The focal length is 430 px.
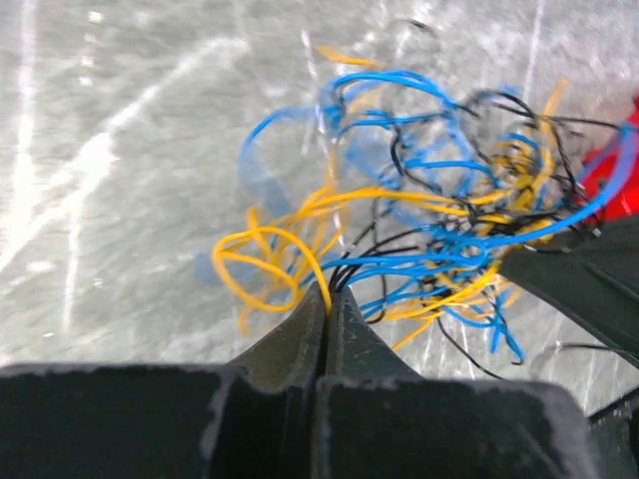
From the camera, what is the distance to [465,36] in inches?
11.06

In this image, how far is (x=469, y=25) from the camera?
0.281m

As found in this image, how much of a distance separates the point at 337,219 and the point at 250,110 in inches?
2.99

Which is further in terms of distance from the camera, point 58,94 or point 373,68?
point 373,68

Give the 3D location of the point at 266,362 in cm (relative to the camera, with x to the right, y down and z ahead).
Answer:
(-1.0, 2.3, 8.1)

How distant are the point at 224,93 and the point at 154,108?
35 mm

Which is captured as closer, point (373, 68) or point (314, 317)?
point (314, 317)

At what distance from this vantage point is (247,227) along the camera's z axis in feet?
0.756

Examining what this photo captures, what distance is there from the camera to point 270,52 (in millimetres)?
231

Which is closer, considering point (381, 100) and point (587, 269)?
point (587, 269)

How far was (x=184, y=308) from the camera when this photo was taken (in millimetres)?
220

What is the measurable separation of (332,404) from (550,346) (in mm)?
352

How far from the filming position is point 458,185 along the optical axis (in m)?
0.279

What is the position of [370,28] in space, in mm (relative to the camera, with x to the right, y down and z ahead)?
(31, -125, 253)

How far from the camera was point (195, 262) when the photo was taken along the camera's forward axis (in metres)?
0.221

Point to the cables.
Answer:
(428,220)

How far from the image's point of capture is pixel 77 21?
0.647 feet

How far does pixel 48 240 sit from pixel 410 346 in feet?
0.673
